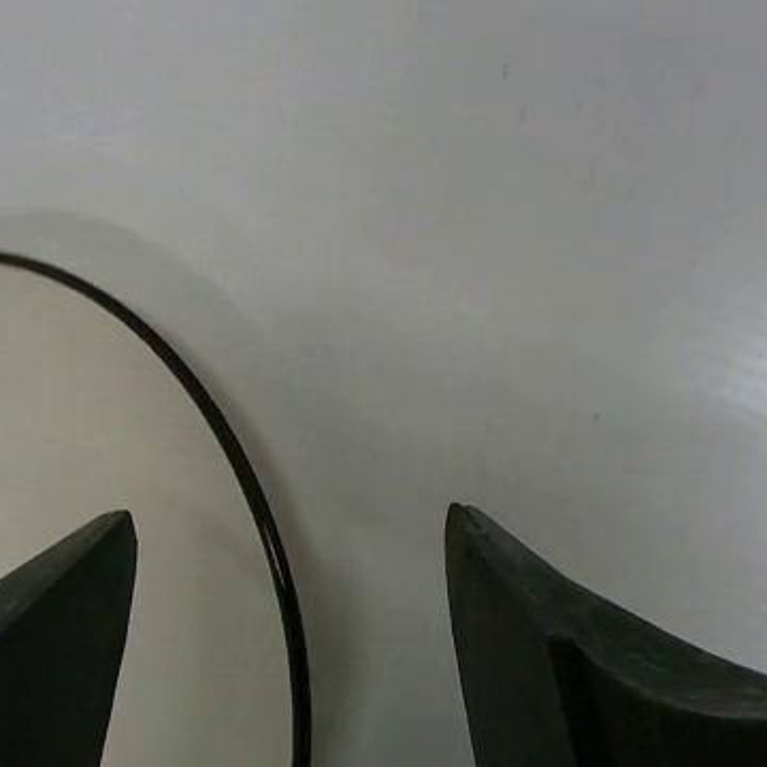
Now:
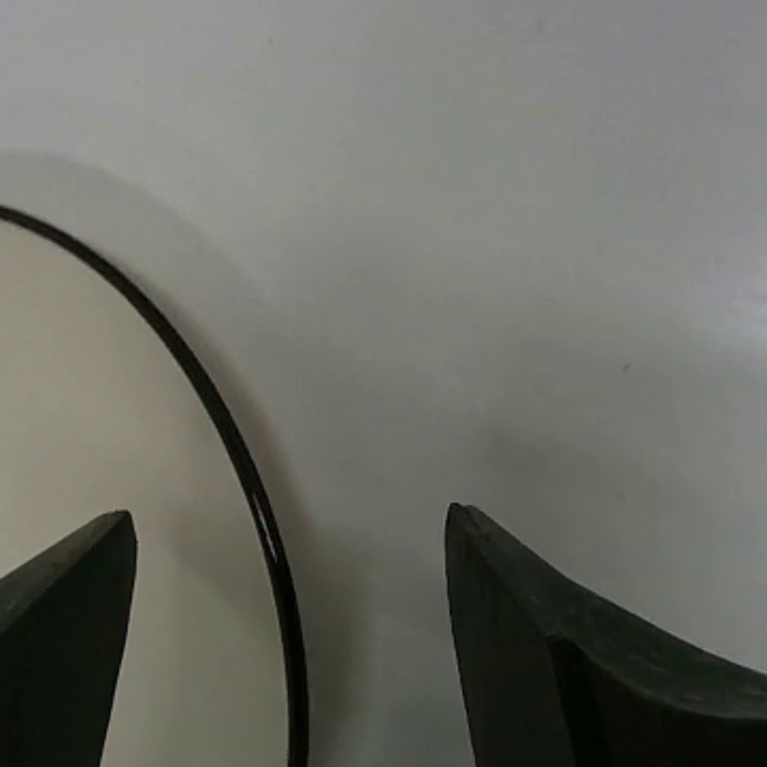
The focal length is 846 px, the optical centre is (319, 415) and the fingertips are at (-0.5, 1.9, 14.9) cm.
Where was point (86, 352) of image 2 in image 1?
[104, 390]
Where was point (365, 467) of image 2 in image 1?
[365, 499]
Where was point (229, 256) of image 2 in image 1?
[240, 305]
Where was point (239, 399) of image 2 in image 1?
[247, 432]
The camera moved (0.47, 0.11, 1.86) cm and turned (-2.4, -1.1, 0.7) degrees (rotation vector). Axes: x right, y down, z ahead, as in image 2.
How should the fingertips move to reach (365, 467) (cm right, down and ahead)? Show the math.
In image 1: (365, 499)
Lens distortion: small
Corrected for the turn = (365, 499) rotated by (2.4, 1.1, -0.7) degrees = (382, 463)
Disparity in x = 382 − 365 = 17 px
Pixels from centre = 382 − 319 = 63 px
Depth = (focal length × move right − pixels from centre × move ahead) ÷ disparity = (846 × 0.47 − 63 × 1.86) ÷ 17 = (397.62 − 117.18) ÷ 17 = 280.44 ÷ 17 = 16.5 cm
Right of the camera = (x − centre x) × depth ÷ focal length = (365 − 319) × 16.5 ÷ 846 = 0.9 cm
Down from the camera = (y − centre y) × depth ÷ focal length = (467 − 415) × 16.5 ÷ 846 = 1.0 cm
From the fingertips = (right, down, depth) − fingertips = (0.9, 1.0, 16.5) − (-0.5, 1.9, 14.9) = (1.4, -0.9, 1.6) cm
If I closed now, would that point be between the fingertips? no
